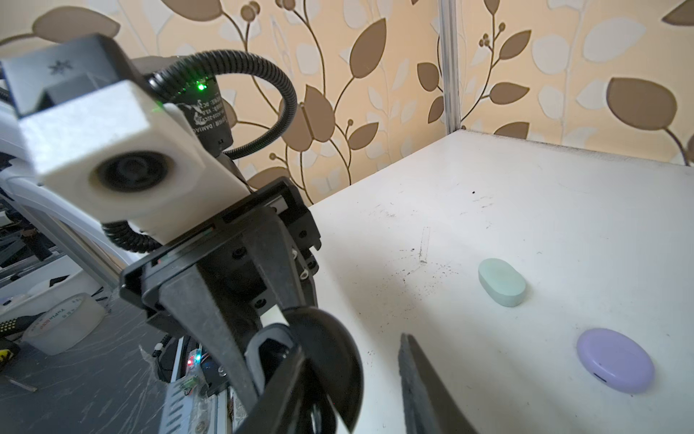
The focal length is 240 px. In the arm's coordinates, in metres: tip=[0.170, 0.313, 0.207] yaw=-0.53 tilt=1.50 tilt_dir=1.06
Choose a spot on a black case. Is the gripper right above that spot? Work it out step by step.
Black case: pixel (329, 351)
Where the gripper would land: (353, 349)
Offset right in the image ~ -0.008 m
Offset up in the image ~ -0.002 m
Image right, in the arm's axes = (cos(yaw), sin(yaw)) = (cos(-0.53), sin(-0.53)) = (0.863, -0.506)
Image up, in the arm's axes = (-sin(yaw), cos(yaw)) = (0.506, 0.863)
Move = offset right * image right + offset up * image up = -0.008 * (0.863, -0.506) + (-0.002) * (0.506, 0.863) = (-0.008, 0.002) m
Goal = tip + move = (0.170, 0.313) + (-0.008, 0.002) = (0.162, 0.315) m
Distance to move = sqrt((-0.008)**2 + 0.002**2) = 0.008 m
Lined up (within 0.02 m)? 0.008 < 0.02, so yes
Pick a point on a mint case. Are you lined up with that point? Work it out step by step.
Mint case: pixel (501, 283)
Where the gripper would land: (353, 349)
Offset right in the image ~ 0.143 m
Offset up in the image ~ 0.157 m
Image right, in the arm's axes = (cos(yaw), sin(yaw)) = (cos(-0.53), sin(-0.53)) = (0.863, -0.506)
Image up, in the arm's axes = (-sin(yaw), cos(yaw)) = (0.506, 0.863)
Move = offset right * image right + offset up * image up = 0.143 * (0.863, -0.506) + 0.157 * (0.506, 0.863) = (0.203, 0.063) m
Goal = tip + move = (0.170, 0.313) + (0.203, 0.063) = (0.373, 0.376) m
Distance to move = sqrt(0.203**2 + 0.063**2) = 0.213 m
Lined up (within 0.02 m)? 0.213 >= 0.02, so no
